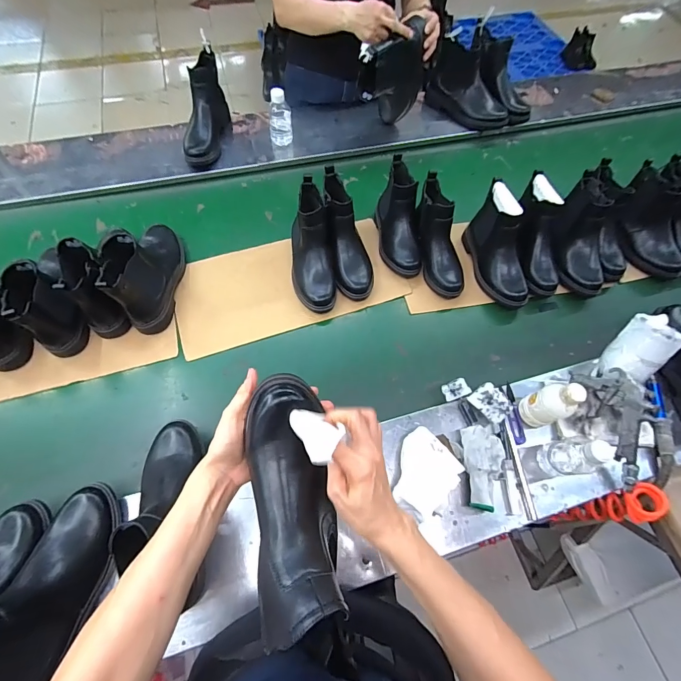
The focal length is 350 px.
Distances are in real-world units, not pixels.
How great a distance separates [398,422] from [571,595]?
113.4cm

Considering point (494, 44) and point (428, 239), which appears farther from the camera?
point (494, 44)

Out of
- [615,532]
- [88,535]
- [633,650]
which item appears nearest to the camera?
[88,535]

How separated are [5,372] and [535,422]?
1.031 m

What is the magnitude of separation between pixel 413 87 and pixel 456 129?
220mm

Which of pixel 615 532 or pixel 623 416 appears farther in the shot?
pixel 615 532

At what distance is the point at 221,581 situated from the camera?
55.7 centimetres

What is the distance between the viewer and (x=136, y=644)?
297 mm

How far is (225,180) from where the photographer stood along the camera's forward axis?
3.223 ft

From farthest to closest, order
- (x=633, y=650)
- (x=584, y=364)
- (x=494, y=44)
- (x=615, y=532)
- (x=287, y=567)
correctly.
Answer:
(x=633, y=650) > (x=494, y=44) > (x=615, y=532) > (x=584, y=364) > (x=287, y=567)

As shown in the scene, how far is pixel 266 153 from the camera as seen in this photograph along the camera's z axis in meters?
1.010

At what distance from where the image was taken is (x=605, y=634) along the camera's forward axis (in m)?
1.191

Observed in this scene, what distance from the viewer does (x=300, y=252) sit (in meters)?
0.796

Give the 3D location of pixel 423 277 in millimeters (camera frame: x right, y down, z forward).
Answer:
(197, -151, 839)

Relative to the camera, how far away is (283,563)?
1.036 feet

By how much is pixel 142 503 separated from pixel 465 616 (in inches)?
18.08

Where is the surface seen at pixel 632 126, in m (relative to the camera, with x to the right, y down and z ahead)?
(0.996, -0.730, 1.203)

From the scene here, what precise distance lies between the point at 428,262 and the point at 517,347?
0.906 feet

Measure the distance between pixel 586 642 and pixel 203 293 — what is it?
1.644 m

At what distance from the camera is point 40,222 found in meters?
0.886

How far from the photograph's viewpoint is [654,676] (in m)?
1.151

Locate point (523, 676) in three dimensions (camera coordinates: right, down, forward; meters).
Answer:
(0.155, 0.285, 0.299)

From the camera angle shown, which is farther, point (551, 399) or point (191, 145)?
point (191, 145)
